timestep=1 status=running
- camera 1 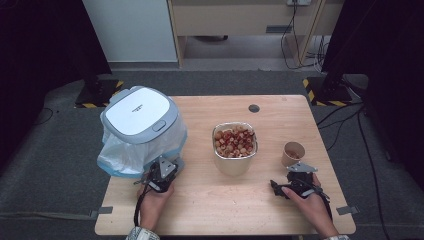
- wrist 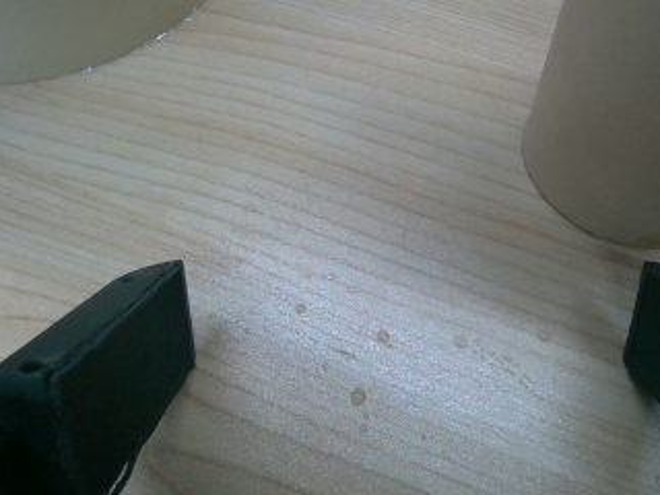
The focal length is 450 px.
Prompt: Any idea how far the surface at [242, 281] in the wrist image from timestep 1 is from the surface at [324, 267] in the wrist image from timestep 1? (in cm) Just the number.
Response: 2.0

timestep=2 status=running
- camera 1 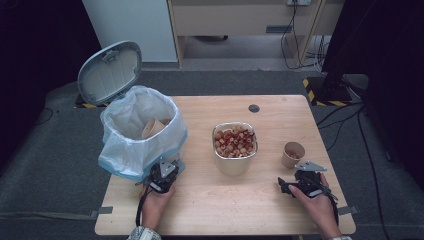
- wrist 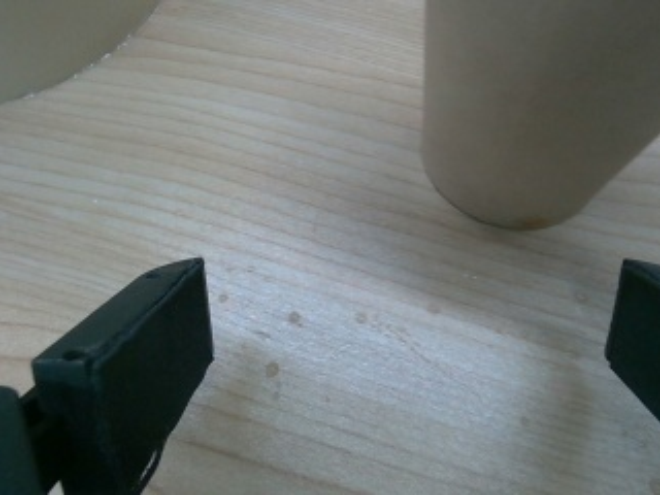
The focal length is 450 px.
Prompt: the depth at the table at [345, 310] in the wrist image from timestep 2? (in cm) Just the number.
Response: 11.7

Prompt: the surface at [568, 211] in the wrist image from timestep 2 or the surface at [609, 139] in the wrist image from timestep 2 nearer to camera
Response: surface at [609, 139] in the wrist image from timestep 2

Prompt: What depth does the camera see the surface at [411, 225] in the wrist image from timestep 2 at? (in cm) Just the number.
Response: 12.7

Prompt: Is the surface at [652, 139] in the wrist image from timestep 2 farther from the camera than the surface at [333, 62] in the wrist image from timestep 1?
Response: nope

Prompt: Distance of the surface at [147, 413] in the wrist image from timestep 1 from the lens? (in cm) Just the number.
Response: 7.3

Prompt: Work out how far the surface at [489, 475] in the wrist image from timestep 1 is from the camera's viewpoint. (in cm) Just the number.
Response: 8.7

